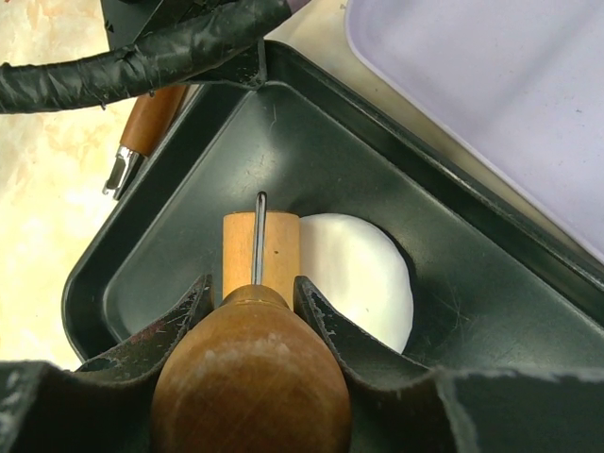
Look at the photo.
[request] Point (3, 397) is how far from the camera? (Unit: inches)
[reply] 1.2in
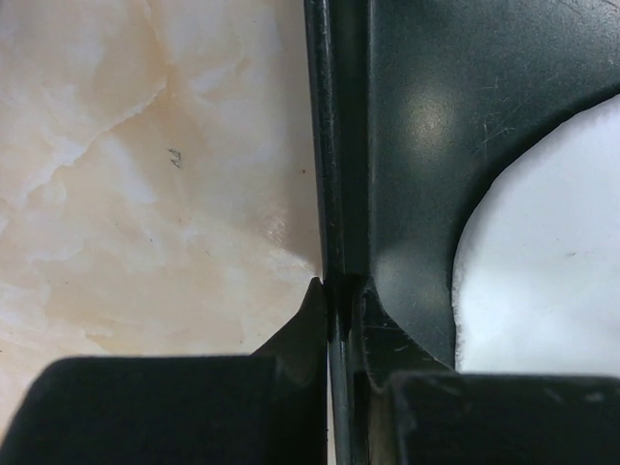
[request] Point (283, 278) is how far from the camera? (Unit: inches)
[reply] 6.3in
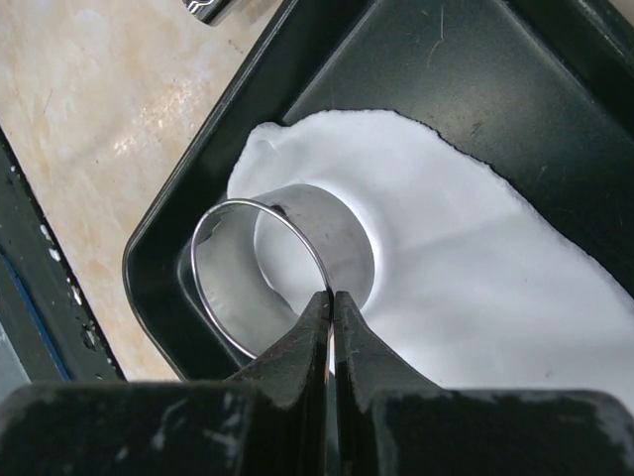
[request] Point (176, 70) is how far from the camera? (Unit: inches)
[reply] 8.2in
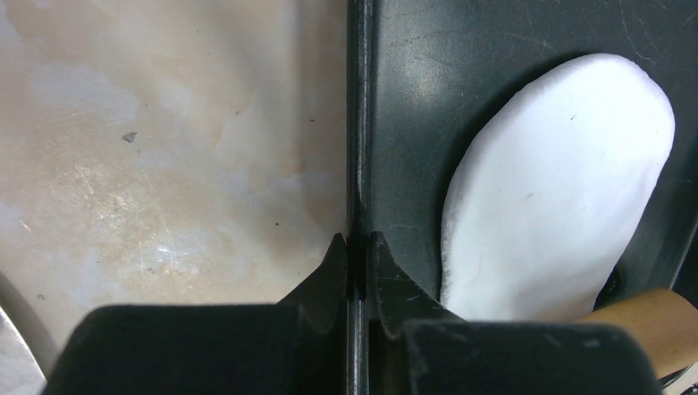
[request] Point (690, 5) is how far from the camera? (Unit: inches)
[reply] 6.2in
